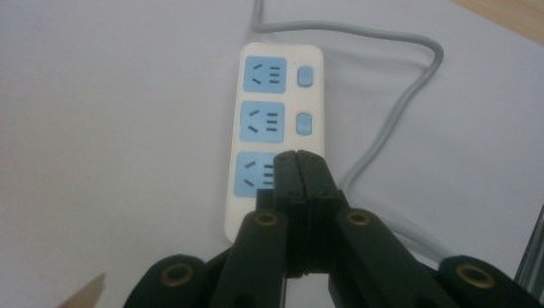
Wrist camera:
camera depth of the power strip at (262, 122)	217 millimeters
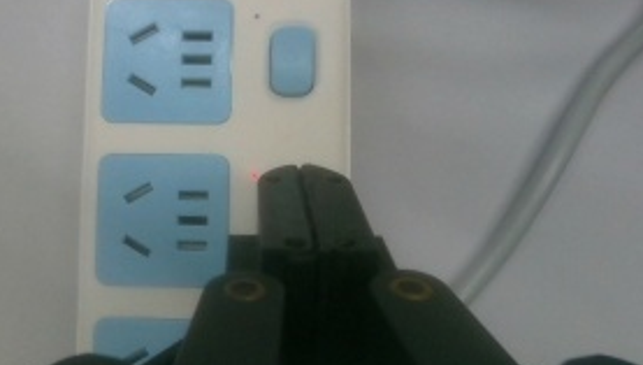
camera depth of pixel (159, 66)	128 millimeters
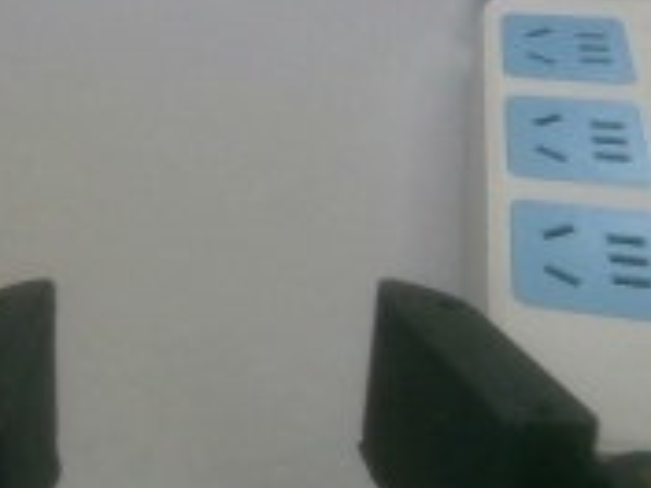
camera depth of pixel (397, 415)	95 millimeters
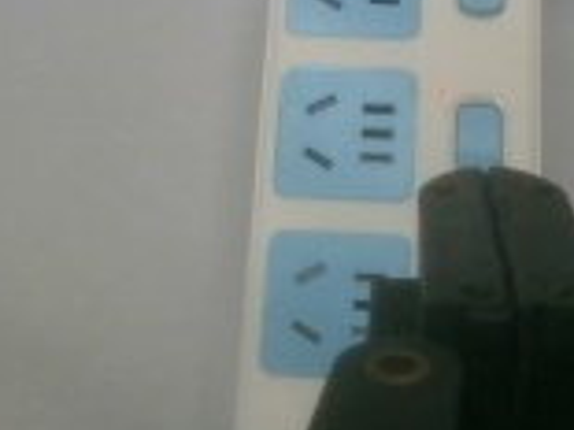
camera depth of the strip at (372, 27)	203 millimeters
